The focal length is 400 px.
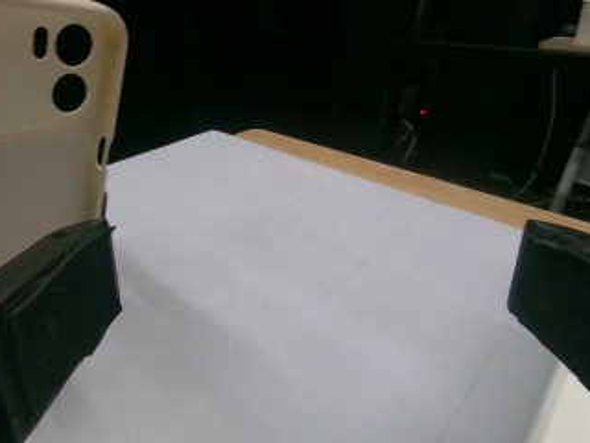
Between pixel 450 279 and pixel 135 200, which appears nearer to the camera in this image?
pixel 450 279

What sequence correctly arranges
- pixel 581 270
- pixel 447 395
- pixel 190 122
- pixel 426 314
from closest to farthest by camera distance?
pixel 581 270 → pixel 447 395 → pixel 426 314 → pixel 190 122

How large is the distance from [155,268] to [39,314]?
0.306 m

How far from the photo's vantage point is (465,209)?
1.557ft

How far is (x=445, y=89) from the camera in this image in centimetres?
186.4

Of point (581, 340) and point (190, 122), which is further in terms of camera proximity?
point (190, 122)

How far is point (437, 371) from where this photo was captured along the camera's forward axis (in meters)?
0.264

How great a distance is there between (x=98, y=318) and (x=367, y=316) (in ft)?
0.828

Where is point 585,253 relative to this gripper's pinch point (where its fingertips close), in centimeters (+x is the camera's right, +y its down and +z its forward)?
(5.0, -0.1, -3.6)

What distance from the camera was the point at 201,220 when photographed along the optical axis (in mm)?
425

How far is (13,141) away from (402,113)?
204.7cm

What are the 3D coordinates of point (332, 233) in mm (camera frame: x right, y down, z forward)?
(38, 12, 406)

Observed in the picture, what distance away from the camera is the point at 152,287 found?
0.333 meters

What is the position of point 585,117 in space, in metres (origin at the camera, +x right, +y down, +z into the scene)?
(1.074, -0.386, 1.517)

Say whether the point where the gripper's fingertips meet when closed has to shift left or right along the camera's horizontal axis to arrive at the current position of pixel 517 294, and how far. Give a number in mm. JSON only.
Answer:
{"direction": "right", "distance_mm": 45}

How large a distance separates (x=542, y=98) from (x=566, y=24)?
0.915 ft

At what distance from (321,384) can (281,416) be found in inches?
1.32

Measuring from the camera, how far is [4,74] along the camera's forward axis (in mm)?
140

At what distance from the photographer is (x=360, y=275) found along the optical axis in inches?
13.73

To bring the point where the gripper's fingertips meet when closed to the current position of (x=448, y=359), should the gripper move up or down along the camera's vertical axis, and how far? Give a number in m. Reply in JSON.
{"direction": "down", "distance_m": 0.086}

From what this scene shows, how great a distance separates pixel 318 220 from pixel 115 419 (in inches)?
10.37

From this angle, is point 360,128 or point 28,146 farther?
point 360,128

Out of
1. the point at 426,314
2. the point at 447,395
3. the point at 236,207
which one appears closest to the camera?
the point at 447,395

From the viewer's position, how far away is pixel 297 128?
5.486 ft

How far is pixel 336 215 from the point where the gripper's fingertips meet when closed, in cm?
32.7

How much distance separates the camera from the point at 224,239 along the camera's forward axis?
39.6 centimetres

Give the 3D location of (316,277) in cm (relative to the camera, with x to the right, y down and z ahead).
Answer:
(1.8, 4.8, 34.5)
